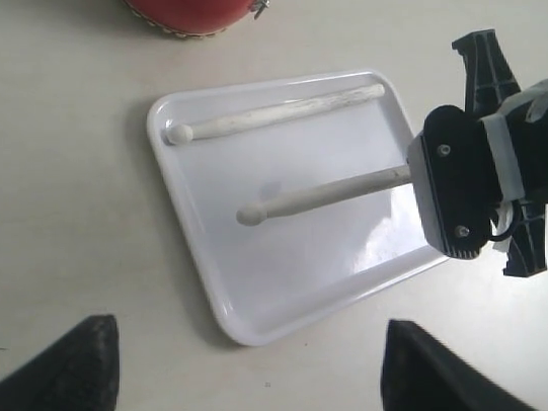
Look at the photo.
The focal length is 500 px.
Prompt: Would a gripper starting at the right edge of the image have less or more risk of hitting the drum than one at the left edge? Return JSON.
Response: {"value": "less"}

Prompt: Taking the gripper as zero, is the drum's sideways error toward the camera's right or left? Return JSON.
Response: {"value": "left"}

